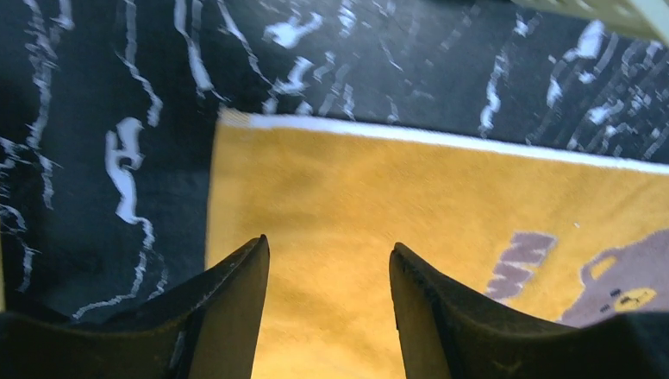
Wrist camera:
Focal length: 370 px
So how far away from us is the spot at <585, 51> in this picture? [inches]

It's roughly 7.8 inches from the lens.

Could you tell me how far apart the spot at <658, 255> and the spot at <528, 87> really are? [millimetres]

236 millimetres or so.

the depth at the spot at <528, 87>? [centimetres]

Looks like 19.9 centimetres.

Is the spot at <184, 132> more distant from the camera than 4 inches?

Yes.

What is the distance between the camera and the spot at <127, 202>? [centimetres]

17.2 centimetres or so.

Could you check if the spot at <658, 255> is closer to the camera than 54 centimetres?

Yes.

